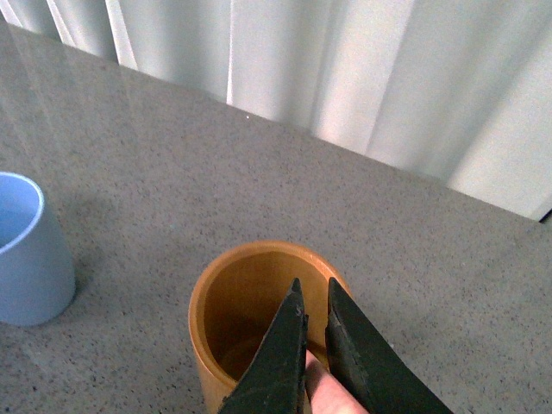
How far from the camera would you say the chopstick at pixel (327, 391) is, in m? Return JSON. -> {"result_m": 0.070}
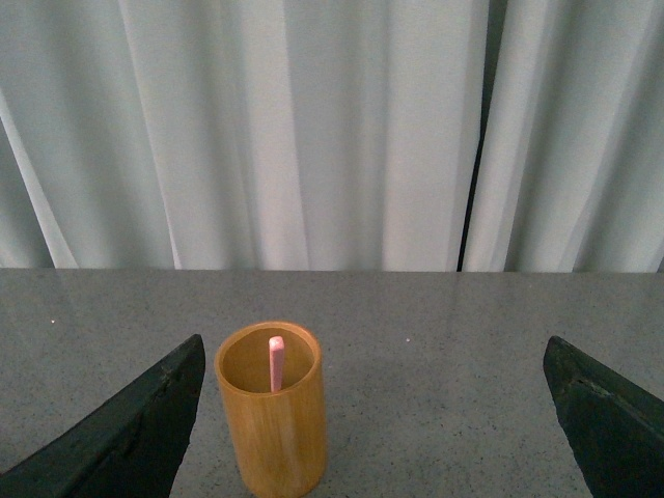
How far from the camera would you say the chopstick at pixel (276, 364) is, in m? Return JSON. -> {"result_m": 0.239}
